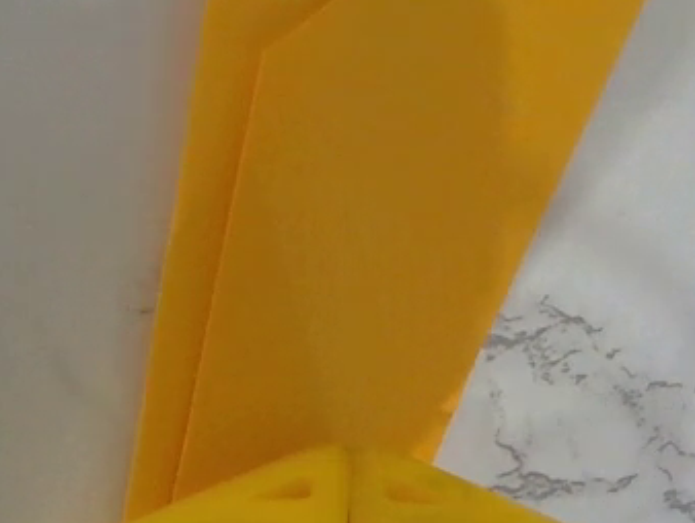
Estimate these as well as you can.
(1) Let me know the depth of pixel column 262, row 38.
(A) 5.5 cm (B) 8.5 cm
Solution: B
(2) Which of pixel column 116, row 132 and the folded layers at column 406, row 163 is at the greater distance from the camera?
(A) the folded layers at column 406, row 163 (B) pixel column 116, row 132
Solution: A
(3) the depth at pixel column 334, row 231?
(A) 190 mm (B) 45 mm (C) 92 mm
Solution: C
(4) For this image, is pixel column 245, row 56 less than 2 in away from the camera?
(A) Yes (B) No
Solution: B
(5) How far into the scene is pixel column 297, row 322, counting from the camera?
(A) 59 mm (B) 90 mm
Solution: B
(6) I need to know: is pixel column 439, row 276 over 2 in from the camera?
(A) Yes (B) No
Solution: A
